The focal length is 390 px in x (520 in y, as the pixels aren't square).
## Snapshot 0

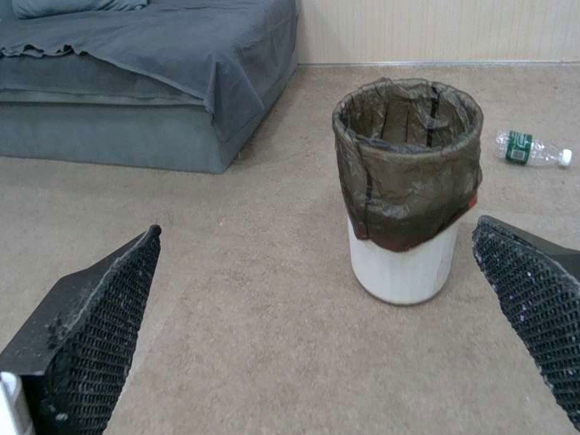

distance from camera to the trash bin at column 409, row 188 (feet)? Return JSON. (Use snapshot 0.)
{"value_ft": 2.0}
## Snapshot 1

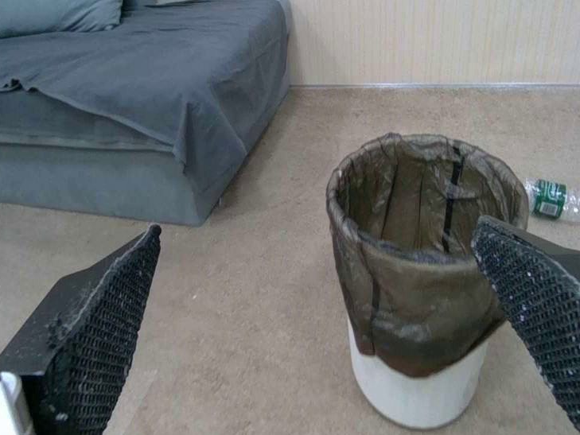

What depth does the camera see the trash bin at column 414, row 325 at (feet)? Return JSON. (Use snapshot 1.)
{"value_ft": 1.5}
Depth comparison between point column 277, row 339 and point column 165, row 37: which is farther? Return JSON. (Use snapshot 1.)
{"value": "point column 165, row 37"}
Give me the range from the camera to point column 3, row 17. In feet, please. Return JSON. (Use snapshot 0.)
{"value_ft": 5.2}
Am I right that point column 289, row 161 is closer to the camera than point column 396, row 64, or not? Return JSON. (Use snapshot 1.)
{"value": true}
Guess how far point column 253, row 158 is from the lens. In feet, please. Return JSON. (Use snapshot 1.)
{"value_ft": 4.0}
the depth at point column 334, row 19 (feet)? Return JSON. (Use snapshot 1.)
{"value_ft": 4.7}
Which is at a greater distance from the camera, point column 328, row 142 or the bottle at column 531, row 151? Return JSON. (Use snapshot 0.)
{"value": "point column 328, row 142"}
